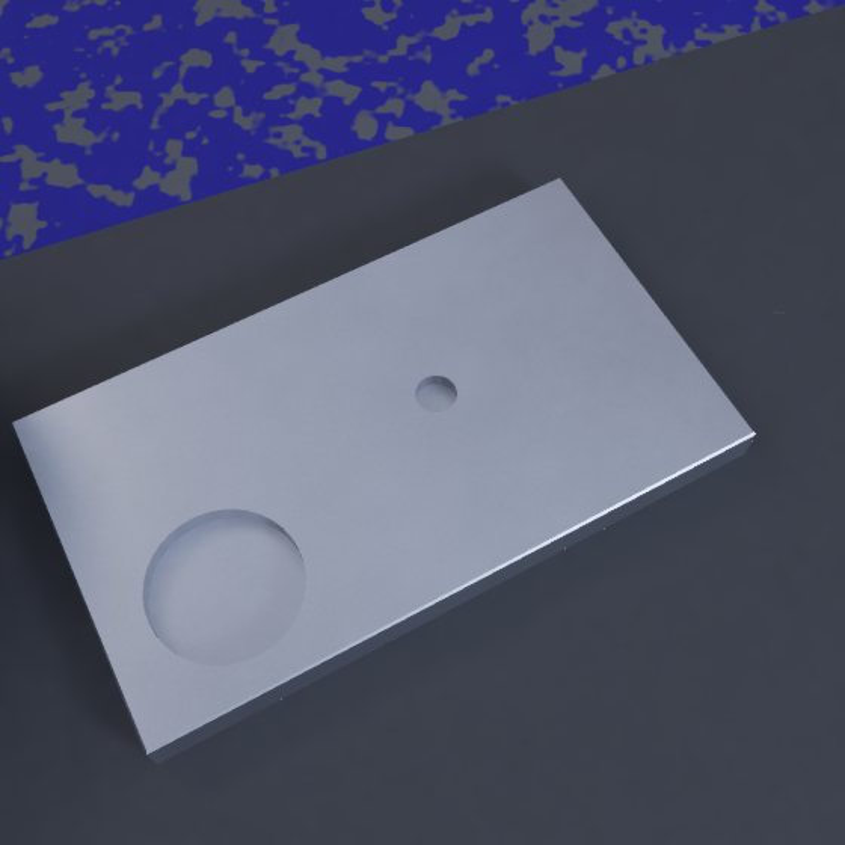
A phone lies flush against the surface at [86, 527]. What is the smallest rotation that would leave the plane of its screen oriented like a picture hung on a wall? approximately 90 degrees
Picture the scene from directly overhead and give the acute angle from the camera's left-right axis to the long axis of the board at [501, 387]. approximately 28 degrees
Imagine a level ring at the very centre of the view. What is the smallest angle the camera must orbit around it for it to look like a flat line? approximately 63 degrees
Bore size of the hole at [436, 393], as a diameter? approximately 0.4 inches
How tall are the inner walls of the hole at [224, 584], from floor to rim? approximately 0.2 inches
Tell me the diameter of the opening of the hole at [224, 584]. approximately 1.4 inches
